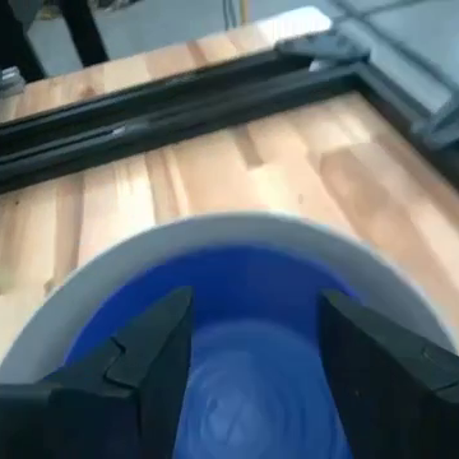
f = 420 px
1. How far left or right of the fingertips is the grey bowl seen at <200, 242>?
2.1 cm left
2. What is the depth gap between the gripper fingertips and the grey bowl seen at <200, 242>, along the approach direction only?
7.5 cm
